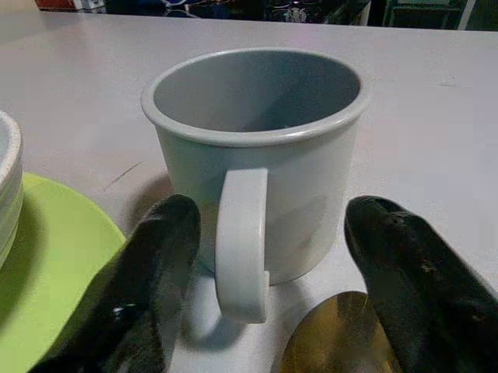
Operator: Could you tell me the width of the mug handle at 242,240? Use centimeters. Digits only.
Robot: 1.2
Operator: Compute the real length of the mug handle at 242,240. Use centimeters. Digits only.
Robot: 4.4
